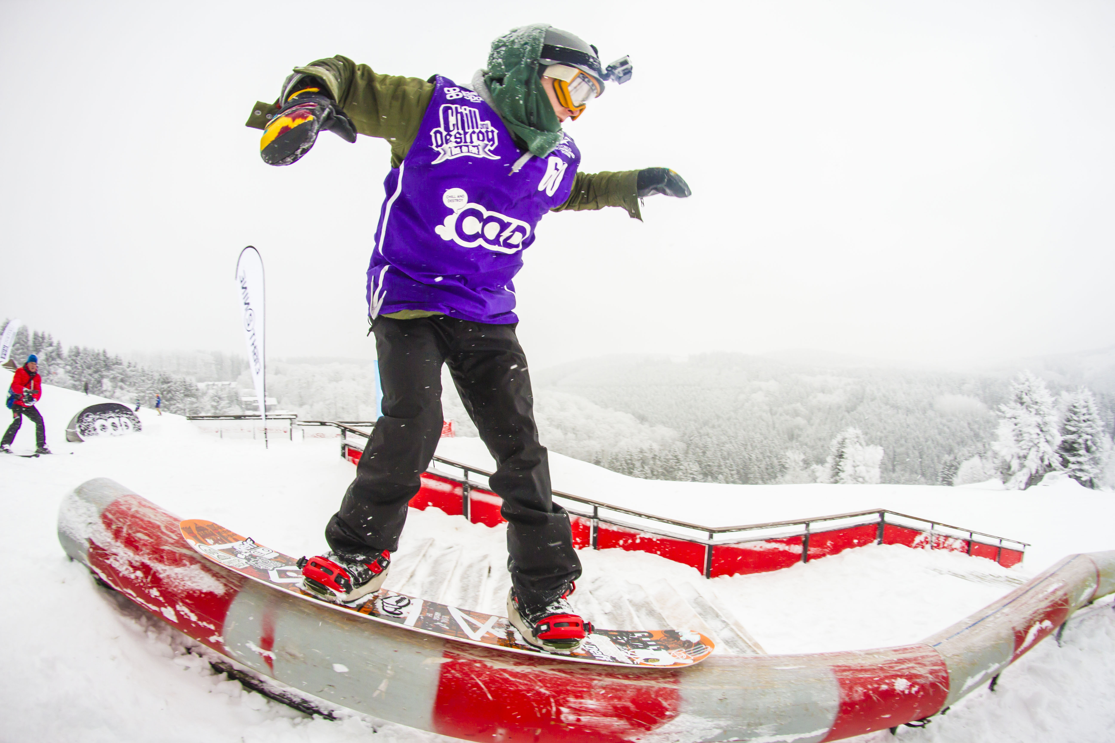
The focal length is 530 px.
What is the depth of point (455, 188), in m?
1.73
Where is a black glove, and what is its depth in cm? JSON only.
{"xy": [302, 120], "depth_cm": 139.4}
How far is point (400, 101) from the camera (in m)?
1.70
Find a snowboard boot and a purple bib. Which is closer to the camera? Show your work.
Snowboard boot: at (342, 576), depth ≈ 157.6 cm
Purple bib: at (462, 212), depth ≈ 173.8 cm
Comparison: 157.6 < 173.8
Closer to the camera: snowboard boot
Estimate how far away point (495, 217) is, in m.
1.79
